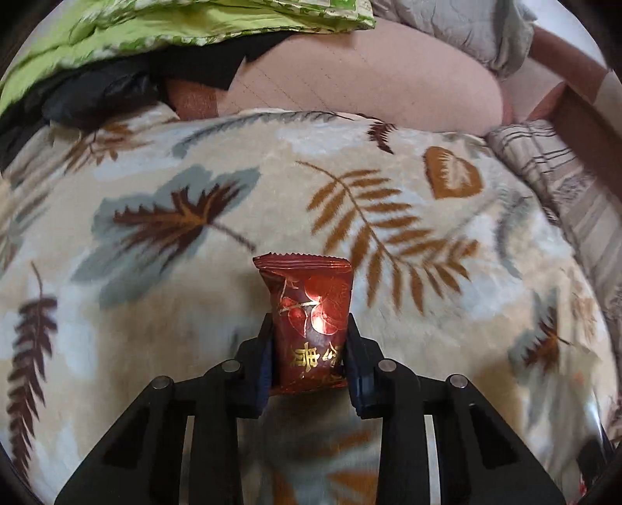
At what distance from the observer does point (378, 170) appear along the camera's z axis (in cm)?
22.7

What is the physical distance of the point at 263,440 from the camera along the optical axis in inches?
3.55

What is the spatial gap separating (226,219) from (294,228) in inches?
1.93

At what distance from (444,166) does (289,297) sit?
0.973 ft

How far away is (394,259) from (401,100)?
329 millimetres

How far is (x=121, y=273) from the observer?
0.124 metres

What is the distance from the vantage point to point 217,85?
262mm

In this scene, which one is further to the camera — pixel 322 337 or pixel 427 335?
pixel 427 335

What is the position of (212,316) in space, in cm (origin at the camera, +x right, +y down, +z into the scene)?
(-5.3, 3.1, 12.1)

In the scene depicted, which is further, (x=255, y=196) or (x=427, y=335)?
(x=255, y=196)

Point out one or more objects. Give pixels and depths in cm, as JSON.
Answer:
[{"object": "red candy wrapper", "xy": [308, 318], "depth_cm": 9.0}]

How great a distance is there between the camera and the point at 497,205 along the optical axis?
24.6cm

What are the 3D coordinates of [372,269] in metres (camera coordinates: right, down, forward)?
(0.042, 0.007, 0.156)

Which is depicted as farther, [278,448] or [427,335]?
[427,335]

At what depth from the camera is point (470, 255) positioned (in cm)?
18.0

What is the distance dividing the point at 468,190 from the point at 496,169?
6.96 inches

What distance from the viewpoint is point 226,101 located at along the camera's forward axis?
0.934 ft

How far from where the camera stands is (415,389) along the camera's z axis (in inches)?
2.45
